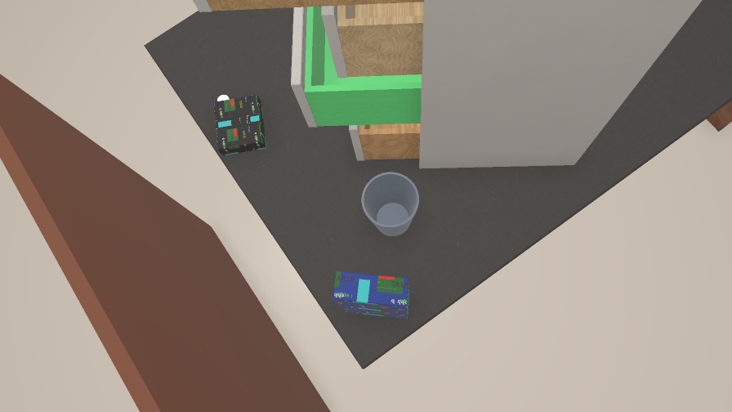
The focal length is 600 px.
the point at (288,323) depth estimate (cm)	180.3
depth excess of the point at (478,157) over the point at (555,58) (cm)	28.4
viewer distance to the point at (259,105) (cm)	98.0
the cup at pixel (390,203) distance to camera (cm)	93.7
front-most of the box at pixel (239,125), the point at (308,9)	point at (308,9)
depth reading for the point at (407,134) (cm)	85.4
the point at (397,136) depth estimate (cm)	86.0
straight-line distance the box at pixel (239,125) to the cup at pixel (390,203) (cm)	27.3
